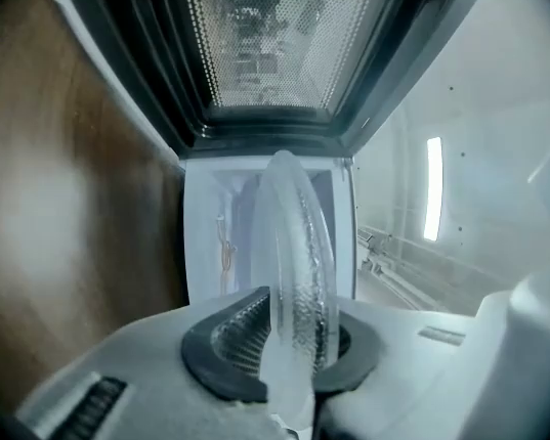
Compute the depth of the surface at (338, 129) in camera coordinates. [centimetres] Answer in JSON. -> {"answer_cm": 17.3}
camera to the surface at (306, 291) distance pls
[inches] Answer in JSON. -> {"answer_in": 3.5}
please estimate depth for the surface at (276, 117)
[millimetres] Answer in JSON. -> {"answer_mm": 157}
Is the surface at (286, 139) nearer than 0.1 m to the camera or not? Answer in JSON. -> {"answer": false}
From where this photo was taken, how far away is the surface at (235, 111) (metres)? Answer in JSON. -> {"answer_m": 0.145}
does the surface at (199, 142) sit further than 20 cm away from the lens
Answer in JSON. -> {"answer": false}
